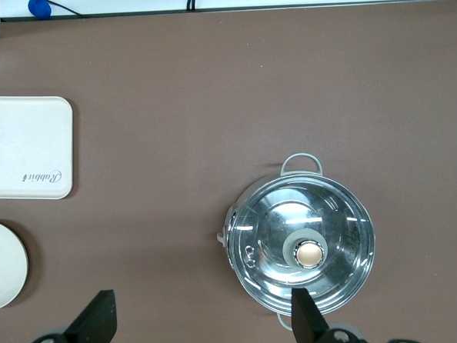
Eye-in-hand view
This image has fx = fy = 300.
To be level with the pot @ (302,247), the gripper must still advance 27.5 centimeters.
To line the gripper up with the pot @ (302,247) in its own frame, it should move 13.2 centimeters right and 6.5 centimeters down.
